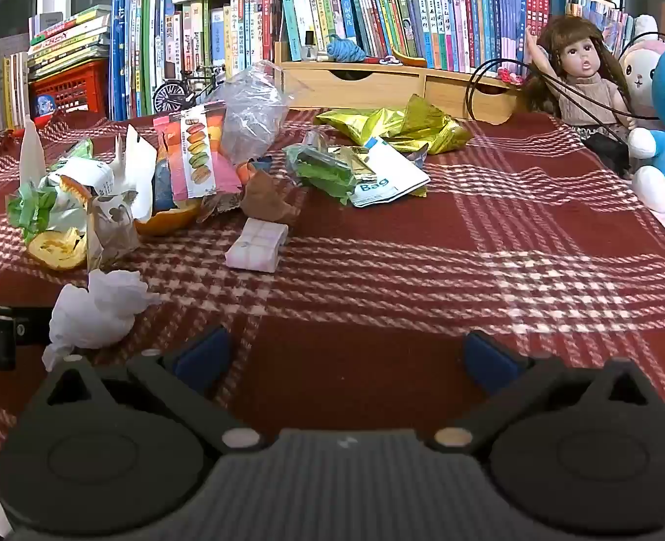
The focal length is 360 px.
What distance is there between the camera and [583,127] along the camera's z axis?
16.94 inches

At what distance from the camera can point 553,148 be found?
1.350 ft

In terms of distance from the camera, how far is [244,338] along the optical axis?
15.5cm

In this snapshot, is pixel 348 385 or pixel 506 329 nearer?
pixel 348 385

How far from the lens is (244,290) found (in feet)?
0.591

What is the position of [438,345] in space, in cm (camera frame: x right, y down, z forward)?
(4.6, 3.3, 15.3)

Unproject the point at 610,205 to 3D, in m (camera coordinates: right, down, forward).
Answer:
(0.273, -0.060, 0.278)

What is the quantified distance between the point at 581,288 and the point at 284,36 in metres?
0.610

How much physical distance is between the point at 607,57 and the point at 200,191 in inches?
23.31

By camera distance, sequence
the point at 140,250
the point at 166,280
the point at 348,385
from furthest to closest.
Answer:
the point at 140,250 > the point at 166,280 > the point at 348,385

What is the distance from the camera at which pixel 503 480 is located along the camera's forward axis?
0.149ft

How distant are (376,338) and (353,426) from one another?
0.045 m

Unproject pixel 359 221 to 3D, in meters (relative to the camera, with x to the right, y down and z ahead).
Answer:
(0.018, -0.032, 0.240)

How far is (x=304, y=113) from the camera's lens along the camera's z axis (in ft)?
1.732

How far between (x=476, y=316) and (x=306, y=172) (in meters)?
0.136

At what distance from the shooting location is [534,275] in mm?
192

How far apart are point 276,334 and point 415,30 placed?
608 millimetres

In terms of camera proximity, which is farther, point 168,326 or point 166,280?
point 166,280

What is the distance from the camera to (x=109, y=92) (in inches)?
22.52

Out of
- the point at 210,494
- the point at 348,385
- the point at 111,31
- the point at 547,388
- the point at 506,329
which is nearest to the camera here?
the point at 210,494

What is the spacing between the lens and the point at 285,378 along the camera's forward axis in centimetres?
13.9

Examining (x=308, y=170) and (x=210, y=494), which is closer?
(x=210, y=494)

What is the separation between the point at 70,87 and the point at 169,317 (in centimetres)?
71.6
